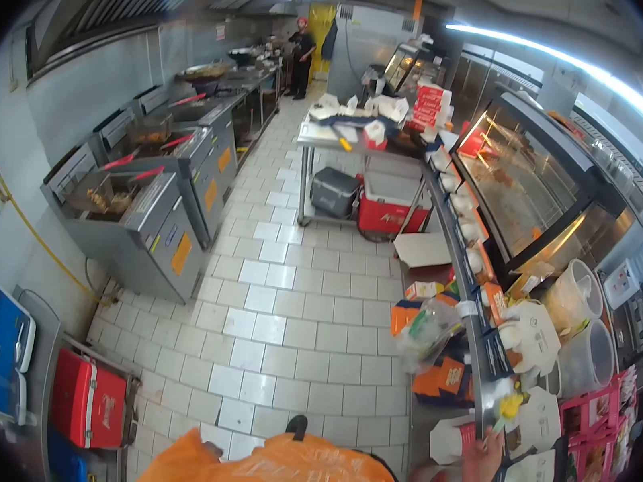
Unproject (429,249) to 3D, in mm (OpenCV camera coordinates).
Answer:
(828, 65, 1762)

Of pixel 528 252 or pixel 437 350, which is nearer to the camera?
pixel 528 252

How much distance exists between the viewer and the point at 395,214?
1.823 metres

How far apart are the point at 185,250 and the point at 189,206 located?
270mm

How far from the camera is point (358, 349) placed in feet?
4.739

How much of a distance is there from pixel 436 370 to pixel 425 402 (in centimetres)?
19.0

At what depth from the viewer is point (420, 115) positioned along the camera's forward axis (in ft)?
4.784

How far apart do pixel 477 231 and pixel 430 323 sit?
19.20 inches

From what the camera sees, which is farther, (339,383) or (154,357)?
(339,383)

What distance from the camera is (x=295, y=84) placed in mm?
3390

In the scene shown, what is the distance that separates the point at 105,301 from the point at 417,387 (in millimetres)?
2116

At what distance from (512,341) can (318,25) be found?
3.578 m

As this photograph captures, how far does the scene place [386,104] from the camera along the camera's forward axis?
1432mm

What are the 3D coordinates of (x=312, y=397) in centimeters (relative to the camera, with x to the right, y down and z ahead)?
(-5.4, 90.4, 121.6)

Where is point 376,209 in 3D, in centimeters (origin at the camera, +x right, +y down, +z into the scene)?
(39.8, -23.2, 176.5)

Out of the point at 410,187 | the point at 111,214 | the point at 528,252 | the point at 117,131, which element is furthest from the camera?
the point at 410,187

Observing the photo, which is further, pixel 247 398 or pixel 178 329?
pixel 178 329

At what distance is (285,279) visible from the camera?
170.6cm

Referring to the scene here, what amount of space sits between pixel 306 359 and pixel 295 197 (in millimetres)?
1380

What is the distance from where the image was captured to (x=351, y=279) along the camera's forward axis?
1785mm

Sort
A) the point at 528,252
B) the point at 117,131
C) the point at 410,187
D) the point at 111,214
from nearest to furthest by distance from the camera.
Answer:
1. the point at 528,252
2. the point at 111,214
3. the point at 117,131
4. the point at 410,187

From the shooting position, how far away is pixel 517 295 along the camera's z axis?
2.549 feet

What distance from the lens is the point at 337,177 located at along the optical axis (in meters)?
1.658
